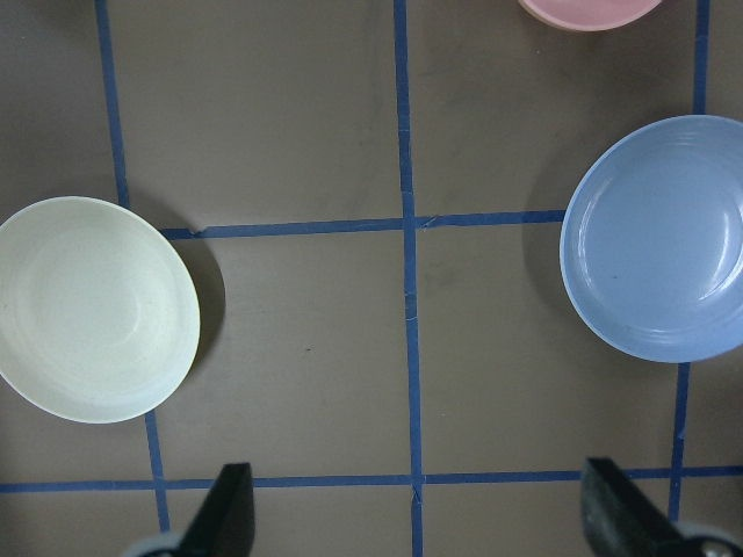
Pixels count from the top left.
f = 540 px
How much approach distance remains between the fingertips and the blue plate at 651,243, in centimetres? Estimated 30.3 centimetres.
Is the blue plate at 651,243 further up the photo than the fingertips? Yes.
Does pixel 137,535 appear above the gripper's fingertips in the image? No.
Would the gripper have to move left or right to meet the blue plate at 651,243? Right, as far as I can tell.
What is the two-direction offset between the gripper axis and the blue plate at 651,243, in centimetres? Shift 22.1 centimetres right and 5.5 centimetres up.
